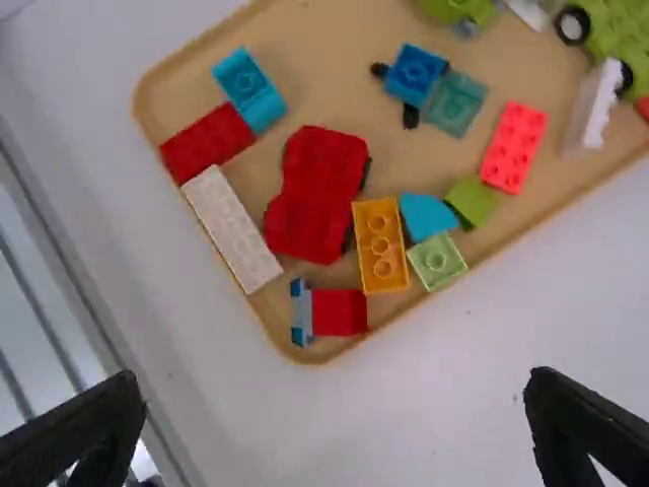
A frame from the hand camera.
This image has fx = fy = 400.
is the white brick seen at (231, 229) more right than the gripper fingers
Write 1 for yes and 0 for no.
0

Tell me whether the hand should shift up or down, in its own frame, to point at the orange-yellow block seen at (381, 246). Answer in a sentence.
In the gripper's own frame, the vertical direction toward the orange-yellow block seen at (381, 246) is down.

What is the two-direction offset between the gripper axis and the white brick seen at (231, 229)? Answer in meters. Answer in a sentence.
Aligning the claw with the white brick seen at (231, 229) in the end effector's frame takes 0.076m to the left and 0.045m down.

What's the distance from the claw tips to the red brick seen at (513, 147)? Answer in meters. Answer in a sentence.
The straight-line distance between the gripper tips and the red brick seen at (513, 147) is 0.258m.

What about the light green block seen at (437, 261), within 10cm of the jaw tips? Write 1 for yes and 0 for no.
0

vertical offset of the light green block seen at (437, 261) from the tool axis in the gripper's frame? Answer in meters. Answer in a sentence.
The gripper's vertical error to the light green block seen at (437, 261), expressed in its own frame, is 0.057m down.

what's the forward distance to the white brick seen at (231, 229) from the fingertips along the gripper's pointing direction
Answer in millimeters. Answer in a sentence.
To be level with the white brick seen at (231, 229), the gripper must still advance 199mm.

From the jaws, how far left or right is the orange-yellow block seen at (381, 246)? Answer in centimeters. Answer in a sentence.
Measured sideways from the fingers, the position of the orange-yellow block seen at (381, 246) is 3.4cm to the right.

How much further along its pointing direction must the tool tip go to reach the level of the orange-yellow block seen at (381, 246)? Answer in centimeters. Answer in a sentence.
To be level with the orange-yellow block seen at (381, 246), the gripper must still advance 18.1cm.

